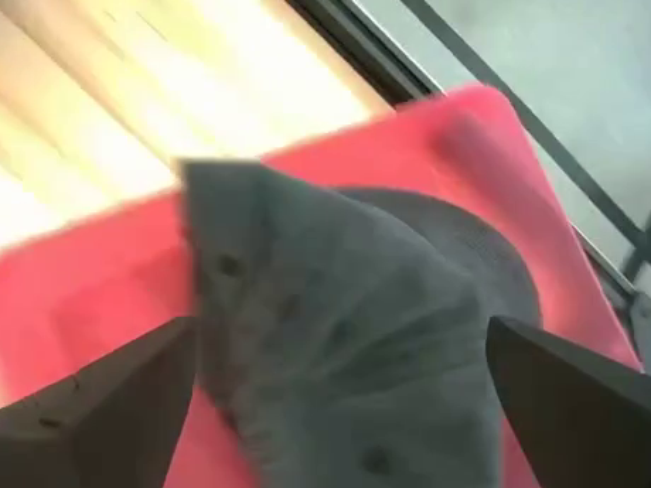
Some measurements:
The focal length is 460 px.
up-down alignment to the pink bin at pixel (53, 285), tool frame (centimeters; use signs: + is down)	3.1
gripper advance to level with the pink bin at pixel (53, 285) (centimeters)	9.9
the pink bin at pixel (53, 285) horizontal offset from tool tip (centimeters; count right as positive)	-12.7
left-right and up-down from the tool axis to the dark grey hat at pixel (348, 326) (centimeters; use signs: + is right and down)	(0.5, 2.2)
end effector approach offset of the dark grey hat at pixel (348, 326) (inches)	1.7
